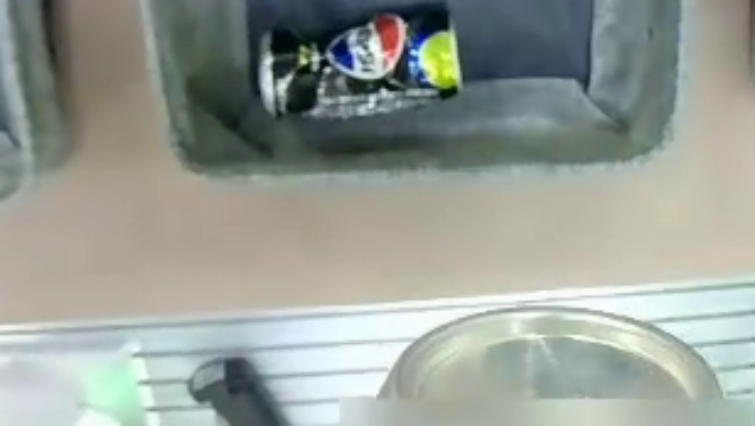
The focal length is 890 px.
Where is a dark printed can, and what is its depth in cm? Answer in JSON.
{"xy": [389, 65], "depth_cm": 48.2}
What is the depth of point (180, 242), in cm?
56.7
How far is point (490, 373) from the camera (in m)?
0.131
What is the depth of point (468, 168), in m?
0.485
